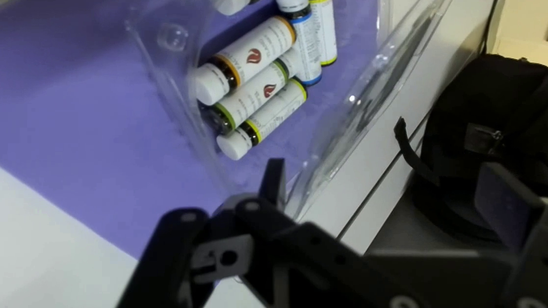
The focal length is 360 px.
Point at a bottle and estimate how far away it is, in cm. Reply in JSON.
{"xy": [236, 142], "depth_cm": 24.5}
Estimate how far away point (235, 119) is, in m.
0.23
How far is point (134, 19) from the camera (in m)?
0.18
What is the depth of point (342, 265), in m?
0.08
